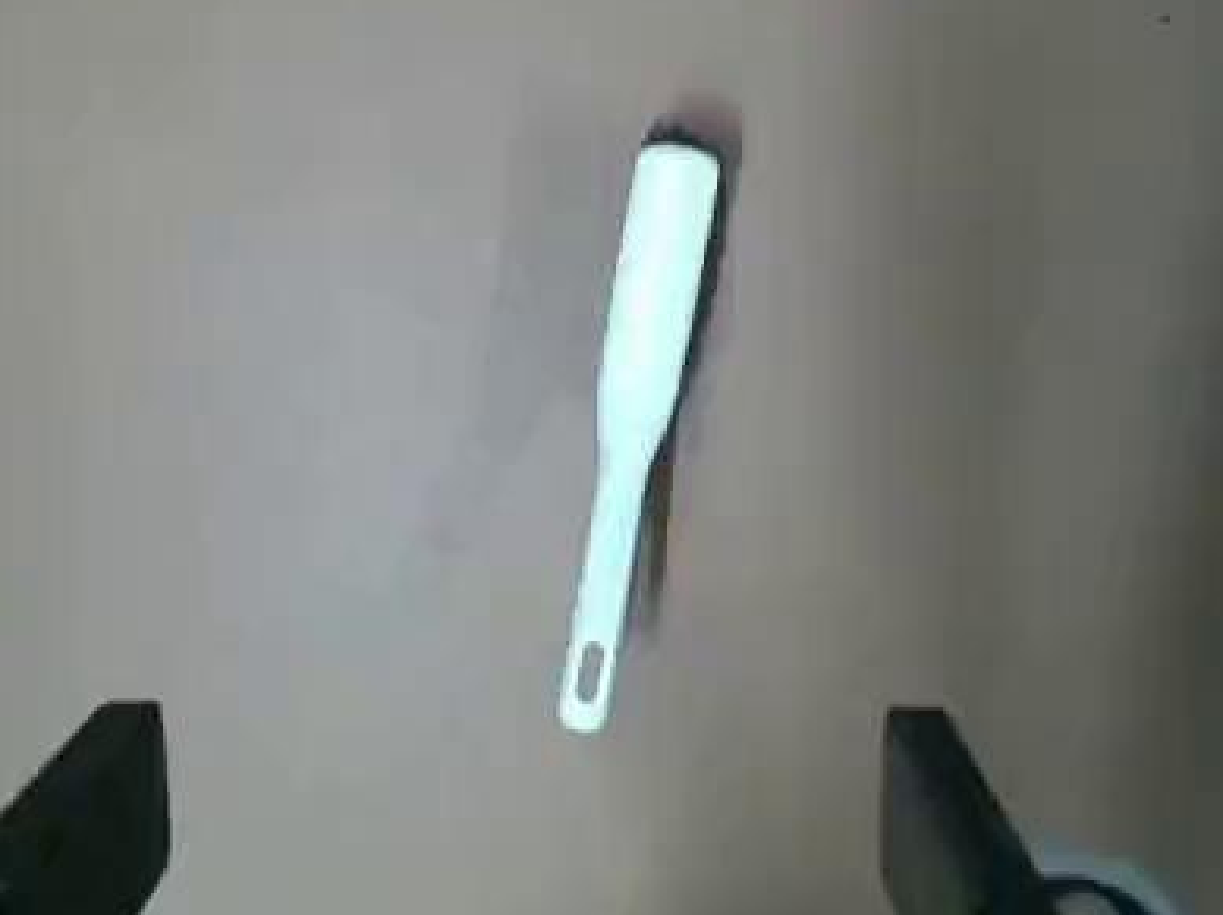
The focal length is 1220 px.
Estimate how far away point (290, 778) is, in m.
0.678
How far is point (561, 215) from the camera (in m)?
0.614
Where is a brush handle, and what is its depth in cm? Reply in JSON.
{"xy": [624, 485], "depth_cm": 58.3}
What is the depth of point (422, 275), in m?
0.623
